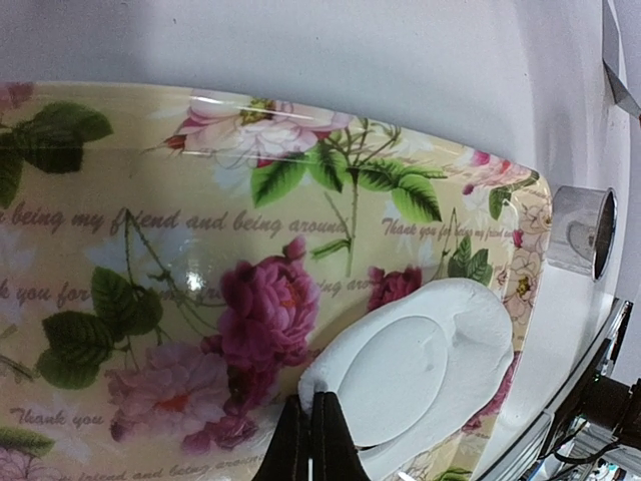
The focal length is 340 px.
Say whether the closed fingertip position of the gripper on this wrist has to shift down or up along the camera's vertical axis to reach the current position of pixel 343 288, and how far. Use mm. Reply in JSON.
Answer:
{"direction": "up", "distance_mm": 36}

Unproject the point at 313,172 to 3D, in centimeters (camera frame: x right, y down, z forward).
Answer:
(0.1, -1.6, 8.8)

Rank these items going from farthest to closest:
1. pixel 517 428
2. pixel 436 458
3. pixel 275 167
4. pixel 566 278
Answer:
pixel 517 428 → pixel 566 278 → pixel 436 458 → pixel 275 167

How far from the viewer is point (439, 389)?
12.4 centimetres

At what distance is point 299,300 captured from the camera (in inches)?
3.59

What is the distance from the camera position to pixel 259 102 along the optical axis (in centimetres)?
6.4

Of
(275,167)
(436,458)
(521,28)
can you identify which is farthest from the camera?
(436,458)

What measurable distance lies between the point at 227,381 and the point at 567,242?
0.638 ft

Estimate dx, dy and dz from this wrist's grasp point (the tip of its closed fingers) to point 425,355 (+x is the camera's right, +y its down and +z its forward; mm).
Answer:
(41, -8, 21)

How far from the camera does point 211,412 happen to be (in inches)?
3.27

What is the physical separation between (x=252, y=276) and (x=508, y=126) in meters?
0.13

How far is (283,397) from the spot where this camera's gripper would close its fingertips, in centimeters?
0.9

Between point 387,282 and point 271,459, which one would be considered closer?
point 271,459

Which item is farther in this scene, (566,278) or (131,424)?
(566,278)

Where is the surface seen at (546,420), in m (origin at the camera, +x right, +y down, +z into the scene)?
(0.246, 0.194, 0.263)

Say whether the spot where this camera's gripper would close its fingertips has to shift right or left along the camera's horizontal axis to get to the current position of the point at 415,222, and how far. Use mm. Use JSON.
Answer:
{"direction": "right", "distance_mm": 34}

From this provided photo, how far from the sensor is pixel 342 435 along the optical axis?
69 millimetres

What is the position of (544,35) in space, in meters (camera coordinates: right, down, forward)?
(0.141, -0.120, 0.149)

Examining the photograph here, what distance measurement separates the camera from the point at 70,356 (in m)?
0.06

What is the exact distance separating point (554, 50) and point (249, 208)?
0.21m

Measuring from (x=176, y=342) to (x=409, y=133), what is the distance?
0.258 feet

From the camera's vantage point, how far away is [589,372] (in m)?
0.31

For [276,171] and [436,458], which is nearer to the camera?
[276,171]

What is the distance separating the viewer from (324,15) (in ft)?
0.27

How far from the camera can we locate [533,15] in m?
0.14

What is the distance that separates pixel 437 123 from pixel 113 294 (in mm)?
112

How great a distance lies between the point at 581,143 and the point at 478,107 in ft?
0.50
